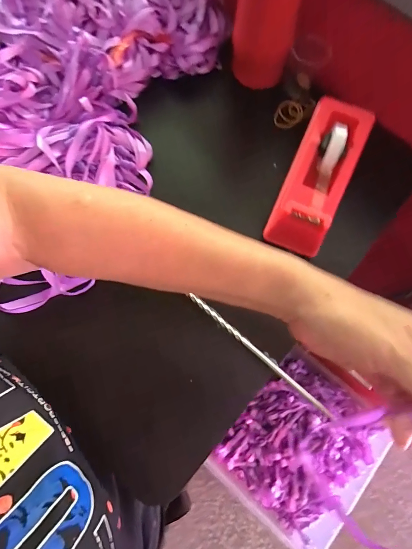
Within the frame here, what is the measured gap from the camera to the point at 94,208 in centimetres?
20.6

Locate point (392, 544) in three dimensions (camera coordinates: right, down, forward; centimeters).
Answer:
(55.4, 80.2, 90.9)

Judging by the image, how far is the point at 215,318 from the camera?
0.316 metres

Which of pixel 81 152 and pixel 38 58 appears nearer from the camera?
pixel 81 152

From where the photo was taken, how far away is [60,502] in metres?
0.198

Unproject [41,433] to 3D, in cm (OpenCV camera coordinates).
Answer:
(-12.3, 11.9, 22.8)

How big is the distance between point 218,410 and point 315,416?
1.298 feet

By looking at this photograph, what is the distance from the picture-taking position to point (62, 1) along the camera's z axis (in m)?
0.373

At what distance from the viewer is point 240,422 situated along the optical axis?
2.116 feet

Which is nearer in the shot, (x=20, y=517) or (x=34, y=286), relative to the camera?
(x=20, y=517)

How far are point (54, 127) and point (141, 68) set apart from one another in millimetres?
129

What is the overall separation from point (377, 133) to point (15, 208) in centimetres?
45.0

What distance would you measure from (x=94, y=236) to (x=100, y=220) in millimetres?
12

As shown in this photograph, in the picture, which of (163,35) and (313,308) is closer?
(313,308)

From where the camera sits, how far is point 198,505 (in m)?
0.927

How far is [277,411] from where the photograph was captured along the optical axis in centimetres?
63.7

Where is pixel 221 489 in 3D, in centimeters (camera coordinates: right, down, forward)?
(4.8, 65.6, 93.1)

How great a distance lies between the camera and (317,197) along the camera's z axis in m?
0.292

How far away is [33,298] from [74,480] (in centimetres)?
18.3

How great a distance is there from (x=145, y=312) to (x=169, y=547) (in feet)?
3.090

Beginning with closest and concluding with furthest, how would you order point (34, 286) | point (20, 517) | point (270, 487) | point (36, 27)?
point (20, 517)
point (34, 286)
point (36, 27)
point (270, 487)

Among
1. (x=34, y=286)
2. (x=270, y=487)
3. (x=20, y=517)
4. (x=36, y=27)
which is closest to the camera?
(x=20, y=517)

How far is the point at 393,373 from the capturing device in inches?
7.28
